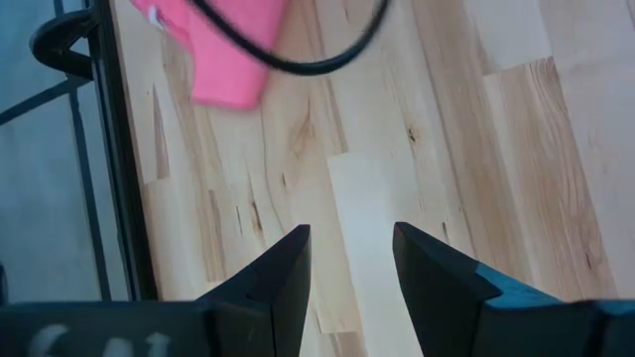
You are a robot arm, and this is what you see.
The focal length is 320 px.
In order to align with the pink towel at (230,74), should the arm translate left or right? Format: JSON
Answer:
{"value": "left"}
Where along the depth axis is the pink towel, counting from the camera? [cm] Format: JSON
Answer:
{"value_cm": 30.5}
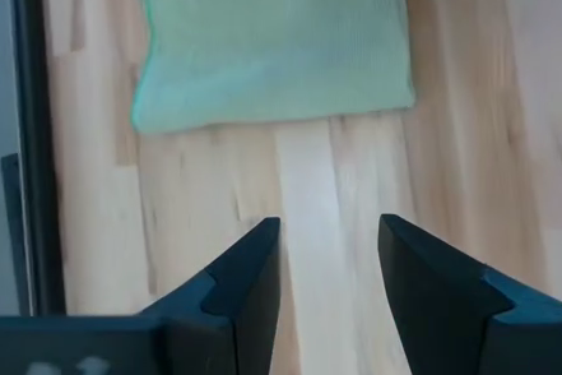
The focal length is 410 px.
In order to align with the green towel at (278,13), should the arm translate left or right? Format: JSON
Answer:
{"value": "left"}
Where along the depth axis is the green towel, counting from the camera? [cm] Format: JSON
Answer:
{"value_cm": 32.8}
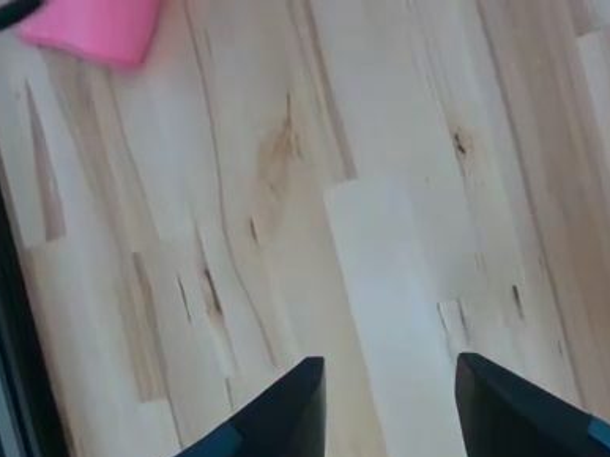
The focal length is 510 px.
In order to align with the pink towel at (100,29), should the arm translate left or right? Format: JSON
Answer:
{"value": "left"}
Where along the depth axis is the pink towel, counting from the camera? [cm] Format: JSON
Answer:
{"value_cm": 28.6}
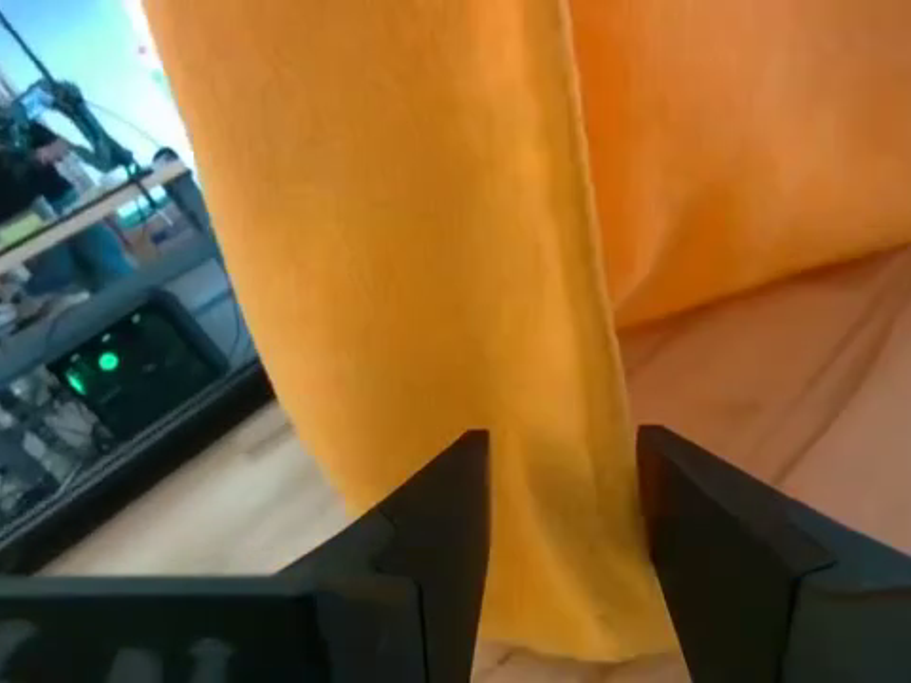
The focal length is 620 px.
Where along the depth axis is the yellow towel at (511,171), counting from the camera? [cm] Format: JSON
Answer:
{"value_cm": 9.4}
